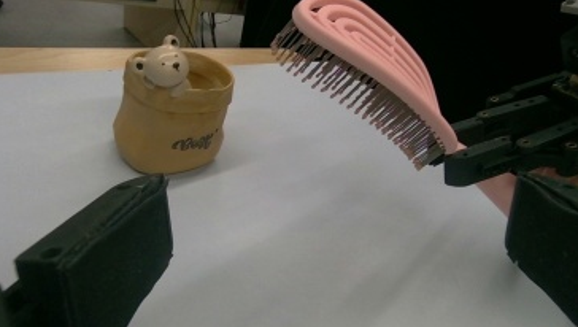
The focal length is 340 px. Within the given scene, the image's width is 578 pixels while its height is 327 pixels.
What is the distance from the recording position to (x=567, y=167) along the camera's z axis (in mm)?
192

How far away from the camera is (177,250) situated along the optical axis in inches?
8.89

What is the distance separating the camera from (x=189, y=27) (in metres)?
1.591

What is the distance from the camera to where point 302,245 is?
0.265m

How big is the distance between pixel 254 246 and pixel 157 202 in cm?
17.6

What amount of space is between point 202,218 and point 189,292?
0.061 metres

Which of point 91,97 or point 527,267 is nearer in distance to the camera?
point 527,267

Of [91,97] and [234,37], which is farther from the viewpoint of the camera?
[234,37]

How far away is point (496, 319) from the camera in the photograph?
0.266 meters

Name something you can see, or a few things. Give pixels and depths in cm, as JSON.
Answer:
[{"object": "small tan fabric pouch", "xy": [172, 111], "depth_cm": 24.0}, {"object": "pink vented hairbrush", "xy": [362, 61], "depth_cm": 15.4}]

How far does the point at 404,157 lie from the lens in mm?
443

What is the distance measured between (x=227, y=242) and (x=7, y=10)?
205.0 centimetres

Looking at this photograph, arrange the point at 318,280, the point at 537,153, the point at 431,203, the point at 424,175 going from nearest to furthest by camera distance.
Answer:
the point at 537,153 → the point at 318,280 → the point at 431,203 → the point at 424,175

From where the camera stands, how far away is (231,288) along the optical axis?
0.711 feet

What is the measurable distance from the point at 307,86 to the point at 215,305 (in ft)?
1.265

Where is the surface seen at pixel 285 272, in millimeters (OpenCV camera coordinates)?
(-3, 76, 239)

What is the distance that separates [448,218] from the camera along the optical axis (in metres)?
0.363

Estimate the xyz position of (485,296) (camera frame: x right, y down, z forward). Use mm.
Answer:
(166, 113, 284)
